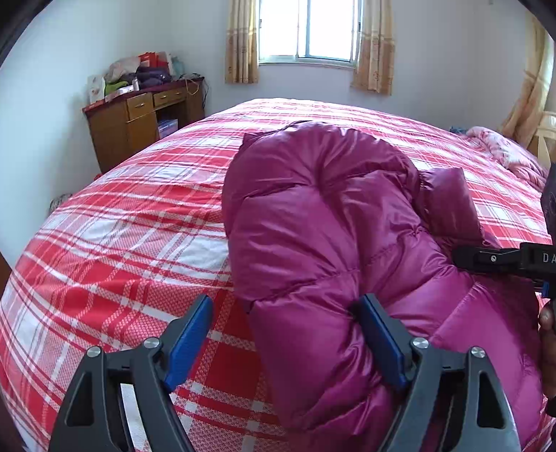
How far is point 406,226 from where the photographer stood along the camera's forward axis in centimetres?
13.0

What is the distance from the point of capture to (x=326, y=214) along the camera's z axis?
0.423ft

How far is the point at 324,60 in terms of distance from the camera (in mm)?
1648

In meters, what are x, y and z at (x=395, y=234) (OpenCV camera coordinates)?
(0.074, 0.005, 0.127)

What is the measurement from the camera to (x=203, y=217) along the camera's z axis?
0.237 metres

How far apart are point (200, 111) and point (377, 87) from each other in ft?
5.710

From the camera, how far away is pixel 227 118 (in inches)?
27.55

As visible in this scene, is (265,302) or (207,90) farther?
(207,90)

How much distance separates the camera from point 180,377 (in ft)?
0.205

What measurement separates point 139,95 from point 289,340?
180.3cm

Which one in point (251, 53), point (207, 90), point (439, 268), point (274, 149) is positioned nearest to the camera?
point (439, 268)

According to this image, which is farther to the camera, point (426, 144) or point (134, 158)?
point (426, 144)

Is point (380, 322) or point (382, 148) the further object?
point (382, 148)

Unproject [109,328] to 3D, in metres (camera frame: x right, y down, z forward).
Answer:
(-0.130, 0.076, 0.121)

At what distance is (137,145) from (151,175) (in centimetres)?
136.8

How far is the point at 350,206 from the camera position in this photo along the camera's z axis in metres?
0.133

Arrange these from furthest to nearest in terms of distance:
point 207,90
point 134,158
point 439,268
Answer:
point 207,90 → point 134,158 → point 439,268

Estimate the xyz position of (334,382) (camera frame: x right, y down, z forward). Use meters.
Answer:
(0.022, 0.062, 0.071)

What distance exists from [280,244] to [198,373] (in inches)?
3.83

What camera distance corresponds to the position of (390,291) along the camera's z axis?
11.1 centimetres

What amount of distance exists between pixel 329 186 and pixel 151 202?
9.36 inches

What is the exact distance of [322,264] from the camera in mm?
110

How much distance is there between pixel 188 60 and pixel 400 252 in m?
2.669
